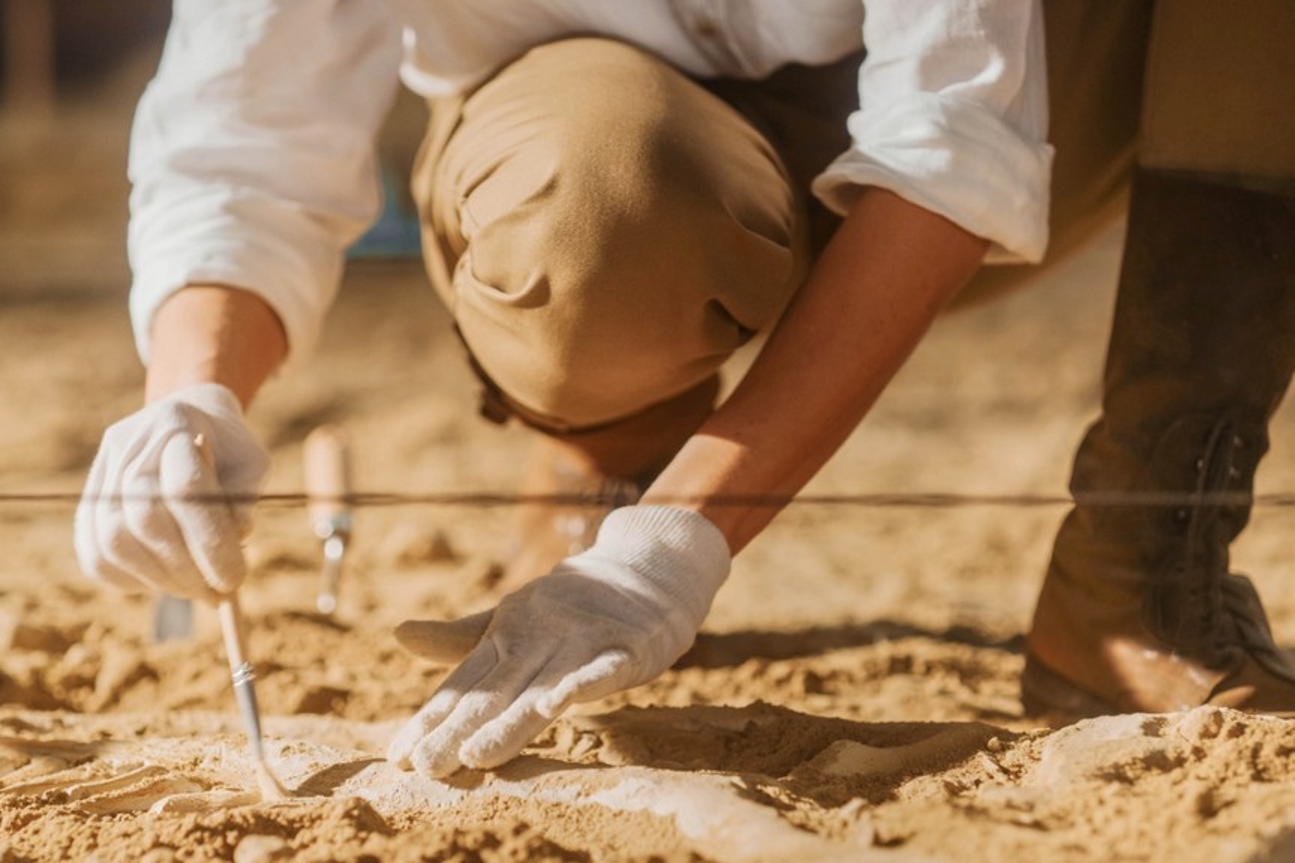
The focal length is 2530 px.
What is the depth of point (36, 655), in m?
1.585
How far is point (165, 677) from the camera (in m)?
1.528
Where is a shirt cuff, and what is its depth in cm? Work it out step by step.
Location: (951, 171)
Endpoints: (849, 131), (1048, 204)
Apparent span = √((1048 - 849)² + (204 - 131)²) = 212 px
Actual span ≈ 11.0 cm
Distance = focal length · actual span / apparent span = 2530 · 11.0 / 212 = 131.3 cm
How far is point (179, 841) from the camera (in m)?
1.159
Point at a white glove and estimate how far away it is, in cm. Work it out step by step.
Location: (565, 637)
Endpoints: (393, 760), (718, 532)
Apparent span = √((718 - 393)² + (760 - 532)²) = 397 px
Actual span ≈ 19.8 cm
Distance = focal length · actual span / apparent span = 2530 · 19.8 / 397 = 126.2 cm
